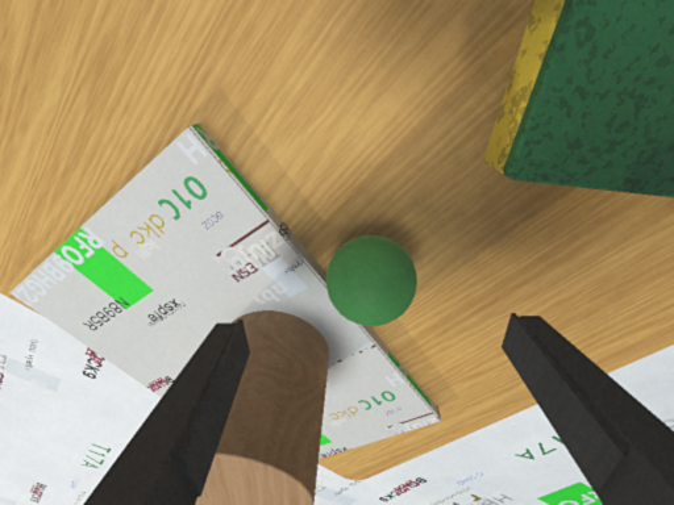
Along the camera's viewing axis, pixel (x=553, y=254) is 5.7 in out.
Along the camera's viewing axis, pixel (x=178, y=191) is 5.1 in out.
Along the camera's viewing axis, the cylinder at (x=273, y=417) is 4.4 in out.
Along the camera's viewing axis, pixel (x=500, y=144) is 4.3 in out.
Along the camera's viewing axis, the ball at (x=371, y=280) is 4.5 in out.
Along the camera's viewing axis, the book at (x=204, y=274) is 5.9 in out.
